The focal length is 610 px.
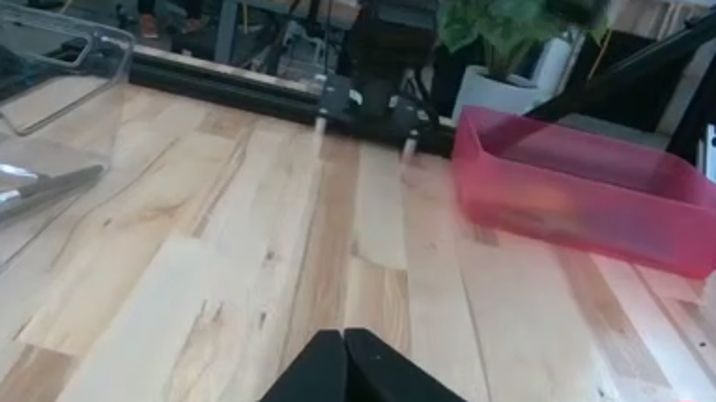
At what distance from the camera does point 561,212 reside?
1.945ft

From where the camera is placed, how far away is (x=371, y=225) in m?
0.55

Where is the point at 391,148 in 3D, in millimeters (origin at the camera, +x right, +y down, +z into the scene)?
(39, -63, 766)

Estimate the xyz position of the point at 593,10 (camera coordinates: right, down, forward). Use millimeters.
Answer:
(115, -93, 321)

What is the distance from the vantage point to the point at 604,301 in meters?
0.53

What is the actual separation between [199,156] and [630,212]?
0.42 meters

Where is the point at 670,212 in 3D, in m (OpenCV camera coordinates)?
(0.284, 0.012, 0.587)

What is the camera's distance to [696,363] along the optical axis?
0.47 metres

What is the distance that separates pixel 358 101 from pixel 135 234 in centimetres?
40.4

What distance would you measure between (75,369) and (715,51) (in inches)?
29.38

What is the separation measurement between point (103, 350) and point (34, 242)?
12.3cm

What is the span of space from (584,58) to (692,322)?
0.39 meters

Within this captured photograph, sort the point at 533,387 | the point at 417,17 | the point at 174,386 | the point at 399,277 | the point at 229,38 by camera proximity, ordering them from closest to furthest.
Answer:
the point at 174,386 < the point at 533,387 < the point at 399,277 < the point at 417,17 < the point at 229,38

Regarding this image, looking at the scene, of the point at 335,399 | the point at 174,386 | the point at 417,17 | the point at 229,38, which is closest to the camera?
the point at 335,399

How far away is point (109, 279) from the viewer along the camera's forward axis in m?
0.37

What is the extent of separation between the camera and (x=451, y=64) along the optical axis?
0.85m

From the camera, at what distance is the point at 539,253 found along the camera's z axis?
583 mm

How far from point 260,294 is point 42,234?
15.8cm

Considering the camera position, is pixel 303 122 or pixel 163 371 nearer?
pixel 163 371

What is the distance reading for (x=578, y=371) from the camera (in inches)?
16.58

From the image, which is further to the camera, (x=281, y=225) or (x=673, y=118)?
(x=673, y=118)

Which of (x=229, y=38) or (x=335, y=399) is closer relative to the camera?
(x=335, y=399)

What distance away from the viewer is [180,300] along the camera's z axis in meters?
0.38
